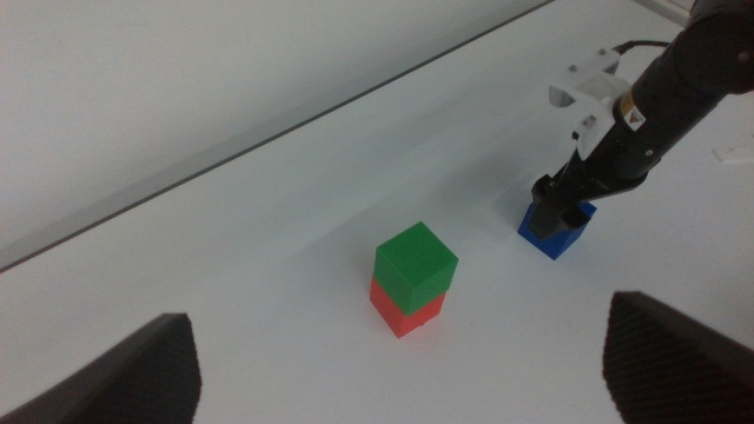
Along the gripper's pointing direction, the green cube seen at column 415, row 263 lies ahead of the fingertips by 0.296 metres.
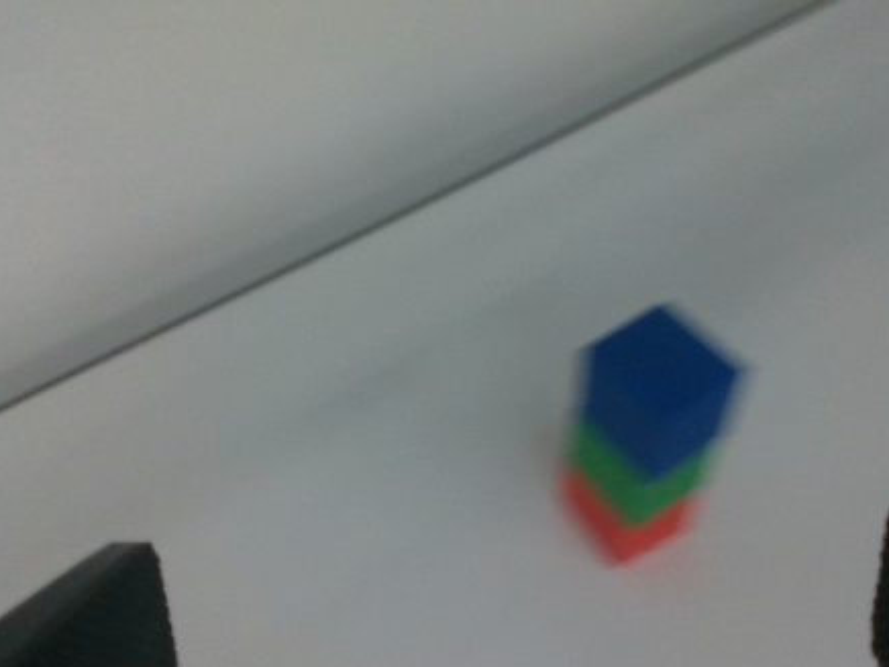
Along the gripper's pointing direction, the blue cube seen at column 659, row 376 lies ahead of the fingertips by 0.275 metres.
